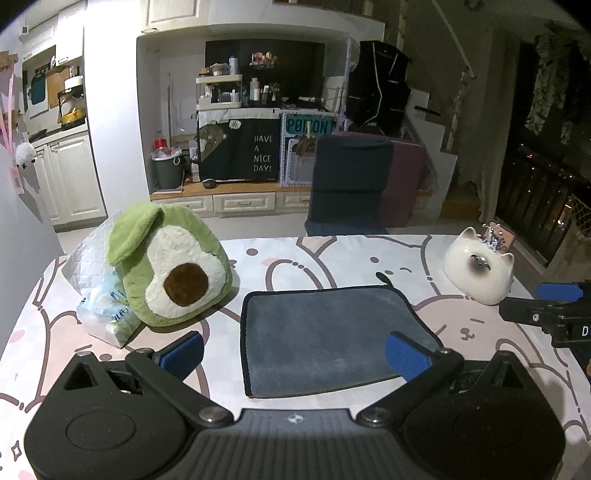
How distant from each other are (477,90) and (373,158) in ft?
7.24

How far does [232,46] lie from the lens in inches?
63.11

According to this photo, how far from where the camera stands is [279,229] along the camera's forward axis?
2.06m

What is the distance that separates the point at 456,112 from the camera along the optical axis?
178.4 cm

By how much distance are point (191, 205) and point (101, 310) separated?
185.2cm

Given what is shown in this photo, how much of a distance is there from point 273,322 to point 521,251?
2.90 m

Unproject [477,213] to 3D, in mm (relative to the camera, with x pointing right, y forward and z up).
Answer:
(2015, 2510, 623)

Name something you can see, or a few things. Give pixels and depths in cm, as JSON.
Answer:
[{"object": "plastic bag", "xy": [100, 307], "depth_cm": 32.8}, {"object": "grey towel", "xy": [325, 332], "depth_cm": 41.3}, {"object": "dark chair", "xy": [349, 185], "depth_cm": 122.0}, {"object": "green avocado plush", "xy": [170, 270], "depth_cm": 37.1}]

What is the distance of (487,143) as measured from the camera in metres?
2.25

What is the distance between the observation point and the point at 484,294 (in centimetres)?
47.8

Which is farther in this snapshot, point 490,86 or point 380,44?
point 490,86

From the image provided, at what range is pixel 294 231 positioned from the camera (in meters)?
2.04

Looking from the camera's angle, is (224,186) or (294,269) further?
(224,186)

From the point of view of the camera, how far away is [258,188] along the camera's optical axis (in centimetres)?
206.6

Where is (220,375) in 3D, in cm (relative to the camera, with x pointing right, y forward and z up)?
(-10.2, 35.4, -14.7)

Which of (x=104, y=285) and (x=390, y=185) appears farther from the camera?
(x=390, y=185)

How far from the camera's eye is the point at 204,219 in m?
2.09

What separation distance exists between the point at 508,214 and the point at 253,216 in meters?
2.66
